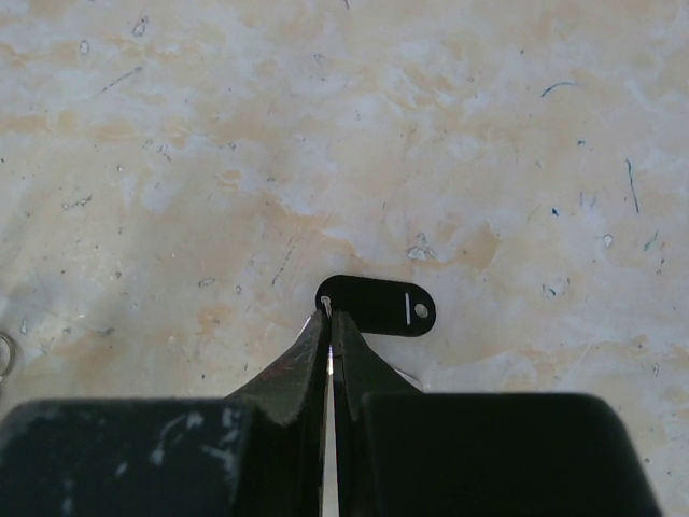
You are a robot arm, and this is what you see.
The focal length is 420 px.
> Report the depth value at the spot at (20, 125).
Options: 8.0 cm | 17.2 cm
17.2 cm
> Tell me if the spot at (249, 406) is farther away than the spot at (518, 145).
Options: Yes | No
No
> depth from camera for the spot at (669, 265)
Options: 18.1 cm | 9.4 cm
18.1 cm
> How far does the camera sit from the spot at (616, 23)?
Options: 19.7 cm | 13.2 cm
19.7 cm
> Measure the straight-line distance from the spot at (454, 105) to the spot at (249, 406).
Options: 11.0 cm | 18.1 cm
18.1 cm
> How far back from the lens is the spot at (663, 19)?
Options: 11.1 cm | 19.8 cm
19.8 cm
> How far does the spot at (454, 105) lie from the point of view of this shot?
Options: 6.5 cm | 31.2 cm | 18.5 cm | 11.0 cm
18.5 cm
